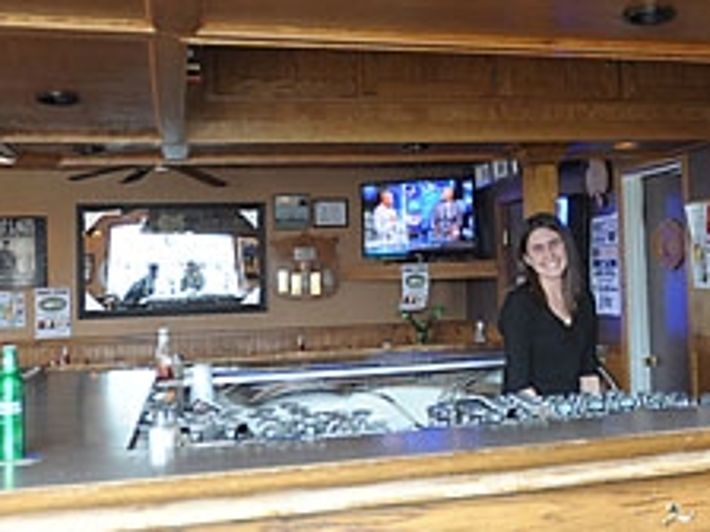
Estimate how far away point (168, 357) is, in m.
3.418
